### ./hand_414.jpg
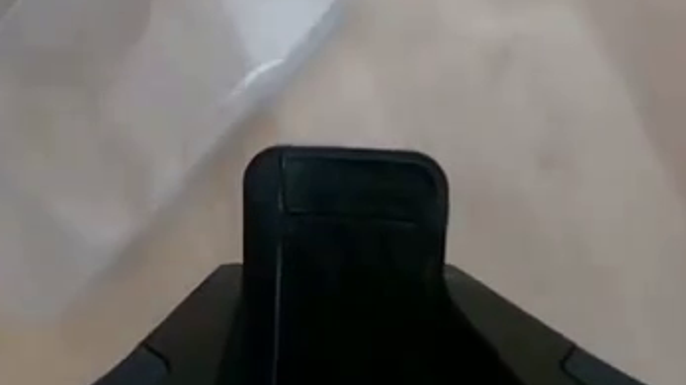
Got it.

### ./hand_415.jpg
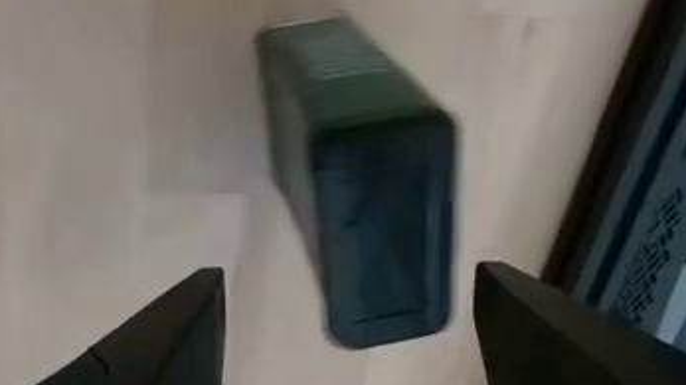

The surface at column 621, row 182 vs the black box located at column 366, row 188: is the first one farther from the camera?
yes

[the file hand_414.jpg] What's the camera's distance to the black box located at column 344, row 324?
Relative to the camera, the black box located at column 344, row 324 sits at a depth of 3.6 in.

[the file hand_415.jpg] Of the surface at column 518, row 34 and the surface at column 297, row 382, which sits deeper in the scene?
Of the surface at column 518, row 34 and the surface at column 297, row 382, the more remote from the camera is the surface at column 297, row 382.

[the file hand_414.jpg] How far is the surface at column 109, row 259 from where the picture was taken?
The distance between the lens and the surface at column 109, row 259 is 11.9 in.

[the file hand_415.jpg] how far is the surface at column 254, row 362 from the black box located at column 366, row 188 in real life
The distance separating the black box located at column 366, row 188 and the surface at column 254, row 362 is roughly 5.8 in.

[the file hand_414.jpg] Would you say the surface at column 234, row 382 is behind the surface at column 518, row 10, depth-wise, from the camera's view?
no

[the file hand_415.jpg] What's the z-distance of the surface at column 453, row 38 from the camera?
From the look of it, the surface at column 453, row 38 is 8.1 in from the camera.

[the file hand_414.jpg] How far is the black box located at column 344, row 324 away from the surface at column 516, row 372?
The 3D distance between the black box located at column 344, row 324 and the surface at column 516, row 372 comes to 1.1 in.

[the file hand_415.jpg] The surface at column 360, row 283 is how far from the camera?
The distance between the lens and the surface at column 360, row 283 is 5.5 in.

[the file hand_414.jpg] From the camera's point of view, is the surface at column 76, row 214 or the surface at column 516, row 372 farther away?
Comparing the surface at column 76, row 214 and the surface at column 516, row 372, the more distant object is the surface at column 76, row 214.

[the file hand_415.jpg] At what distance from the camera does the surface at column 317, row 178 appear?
In camera coordinates, the surface at column 317, row 178 has a depth of 5.0 in.

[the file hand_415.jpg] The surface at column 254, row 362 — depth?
The z-distance from the camera to the surface at column 254, row 362 is 10.0 in.

